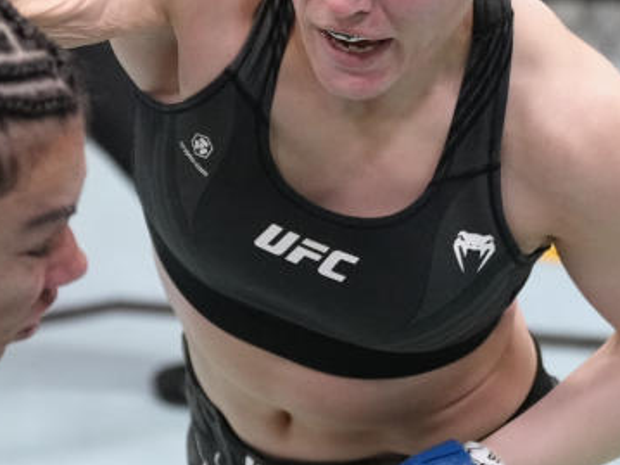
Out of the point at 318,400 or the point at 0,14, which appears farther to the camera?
the point at 318,400

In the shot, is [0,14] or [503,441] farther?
[503,441]

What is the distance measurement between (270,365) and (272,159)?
26 cm

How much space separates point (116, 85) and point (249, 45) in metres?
2.63

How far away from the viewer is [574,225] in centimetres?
330

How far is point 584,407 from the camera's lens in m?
3.45

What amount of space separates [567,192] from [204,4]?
1.15 feet

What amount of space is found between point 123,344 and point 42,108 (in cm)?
447

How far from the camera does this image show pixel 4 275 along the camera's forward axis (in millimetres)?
2610

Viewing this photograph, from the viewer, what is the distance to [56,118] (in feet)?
8.44

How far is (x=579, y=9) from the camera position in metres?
10.4

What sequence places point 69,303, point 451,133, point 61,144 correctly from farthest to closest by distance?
point 69,303, point 451,133, point 61,144

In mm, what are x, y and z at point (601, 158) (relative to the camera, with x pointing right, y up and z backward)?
(219, 56, -3222)

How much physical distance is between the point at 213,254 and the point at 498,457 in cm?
30

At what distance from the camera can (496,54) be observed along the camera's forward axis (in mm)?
3326

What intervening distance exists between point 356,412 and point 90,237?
4368mm

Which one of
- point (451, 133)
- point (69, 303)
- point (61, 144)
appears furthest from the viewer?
point (69, 303)

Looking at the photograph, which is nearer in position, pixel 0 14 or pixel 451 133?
pixel 0 14

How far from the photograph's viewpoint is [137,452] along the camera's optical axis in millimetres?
6227

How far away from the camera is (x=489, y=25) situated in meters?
3.35

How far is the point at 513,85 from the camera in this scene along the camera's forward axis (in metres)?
3.32

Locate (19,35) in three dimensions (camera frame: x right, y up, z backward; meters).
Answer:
(-0.18, 0.12, -2.59)

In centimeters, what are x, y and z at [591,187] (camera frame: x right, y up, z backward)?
(21, 3, -324)
